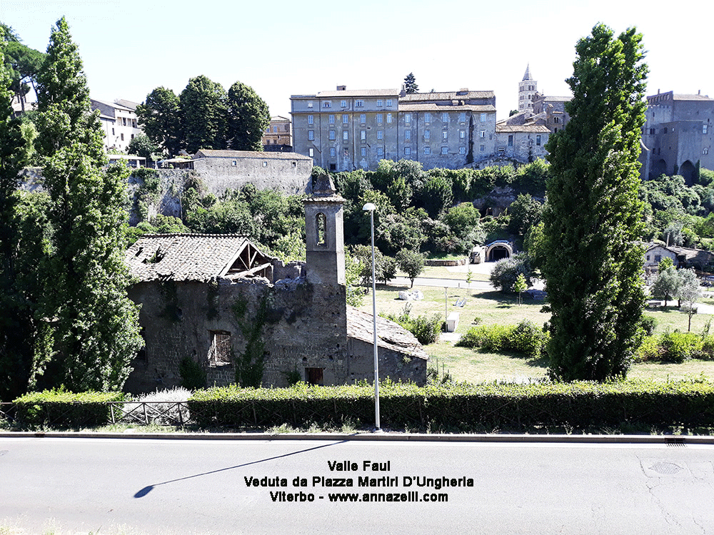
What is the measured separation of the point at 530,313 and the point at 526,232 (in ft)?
94.0

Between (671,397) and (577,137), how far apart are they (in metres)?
8.80

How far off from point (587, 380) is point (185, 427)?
12429 millimetres

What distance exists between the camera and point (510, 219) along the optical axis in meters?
72.5

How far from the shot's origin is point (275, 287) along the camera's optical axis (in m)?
20.4

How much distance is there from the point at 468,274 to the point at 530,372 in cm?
2503

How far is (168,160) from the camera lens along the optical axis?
6288 cm

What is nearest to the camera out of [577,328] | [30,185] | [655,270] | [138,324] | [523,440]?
[523,440]

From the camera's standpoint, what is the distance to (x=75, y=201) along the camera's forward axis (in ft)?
58.2

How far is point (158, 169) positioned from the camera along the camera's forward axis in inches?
2295

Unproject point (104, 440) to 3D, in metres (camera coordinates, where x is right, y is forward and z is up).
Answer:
(-7.02, 14.87, -4.82)

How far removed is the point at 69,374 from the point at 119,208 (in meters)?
5.85

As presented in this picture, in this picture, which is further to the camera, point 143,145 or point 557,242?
point 143,145

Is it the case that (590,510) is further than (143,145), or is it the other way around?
(143,145)

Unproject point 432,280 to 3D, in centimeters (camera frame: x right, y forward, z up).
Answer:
(831, 5894, -146)

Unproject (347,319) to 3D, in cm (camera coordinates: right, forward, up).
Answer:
(-37, 2038, -200)

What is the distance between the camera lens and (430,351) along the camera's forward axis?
32625 millimetres

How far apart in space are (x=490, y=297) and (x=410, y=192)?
29240 millimetres

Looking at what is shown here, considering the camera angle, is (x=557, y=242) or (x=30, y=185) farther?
(x=30, y=185)

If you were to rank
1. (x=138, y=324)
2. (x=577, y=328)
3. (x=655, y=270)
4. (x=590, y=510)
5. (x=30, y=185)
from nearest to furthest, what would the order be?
(x=590, y=510) → (x=577, y=328) → (x=138, y=324) → (x=30, y=185) → (x=655, y=270)

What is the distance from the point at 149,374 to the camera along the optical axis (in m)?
22.0

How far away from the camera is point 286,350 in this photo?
20.6 m

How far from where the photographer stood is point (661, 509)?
33.9ft
